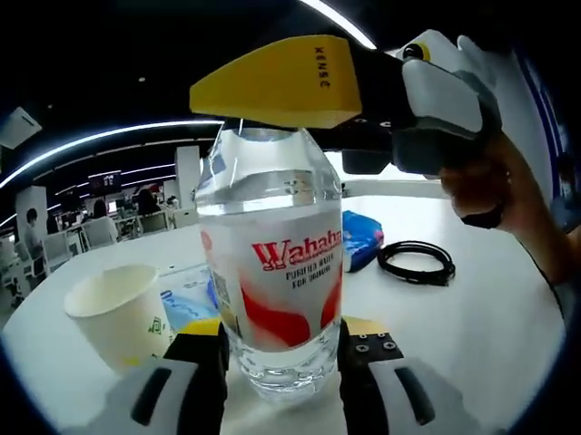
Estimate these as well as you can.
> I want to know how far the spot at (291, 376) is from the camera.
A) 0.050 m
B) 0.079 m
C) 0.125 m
B
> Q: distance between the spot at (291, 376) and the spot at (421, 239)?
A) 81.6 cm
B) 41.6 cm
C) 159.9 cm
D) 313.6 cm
B
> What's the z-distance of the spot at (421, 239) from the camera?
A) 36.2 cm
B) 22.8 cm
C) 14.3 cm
A
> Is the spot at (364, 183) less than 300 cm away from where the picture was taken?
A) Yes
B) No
A
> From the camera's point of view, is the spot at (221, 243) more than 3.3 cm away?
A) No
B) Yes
B
